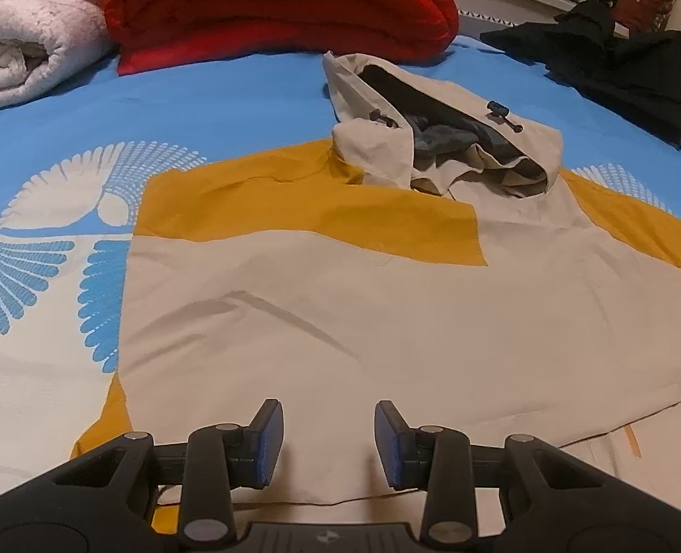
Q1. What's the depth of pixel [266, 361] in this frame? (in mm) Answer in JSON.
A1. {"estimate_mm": 231}

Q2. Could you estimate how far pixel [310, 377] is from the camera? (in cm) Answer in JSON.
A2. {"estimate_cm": 22.9}

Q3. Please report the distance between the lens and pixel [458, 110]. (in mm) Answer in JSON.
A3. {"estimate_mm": 382}

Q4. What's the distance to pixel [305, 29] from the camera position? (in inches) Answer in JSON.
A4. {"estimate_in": 22.2}

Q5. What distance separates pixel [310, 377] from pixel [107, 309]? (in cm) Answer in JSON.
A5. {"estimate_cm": 16.4}

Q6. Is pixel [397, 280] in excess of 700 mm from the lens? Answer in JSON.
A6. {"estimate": false}

